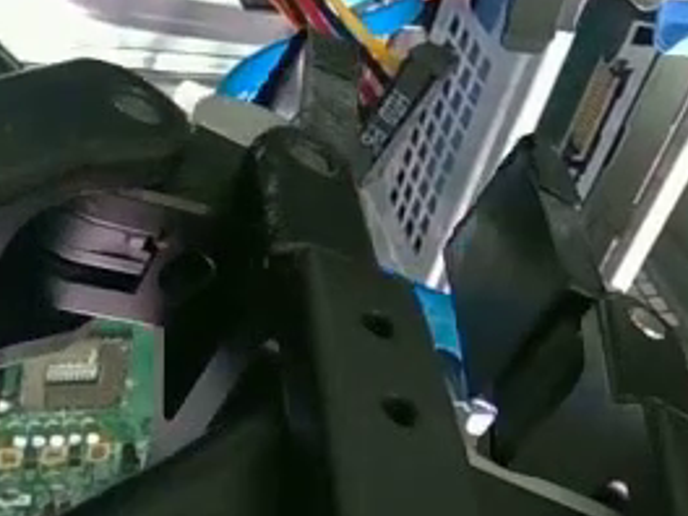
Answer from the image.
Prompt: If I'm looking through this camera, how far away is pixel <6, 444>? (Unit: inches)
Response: 17.0 inches

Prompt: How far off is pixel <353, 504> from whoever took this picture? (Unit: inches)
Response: 2.9 inches

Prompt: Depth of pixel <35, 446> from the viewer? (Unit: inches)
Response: 17.3 inches

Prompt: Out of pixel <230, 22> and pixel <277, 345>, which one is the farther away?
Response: pixel <230, 22>

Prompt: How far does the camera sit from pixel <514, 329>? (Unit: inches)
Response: 5.4 inches

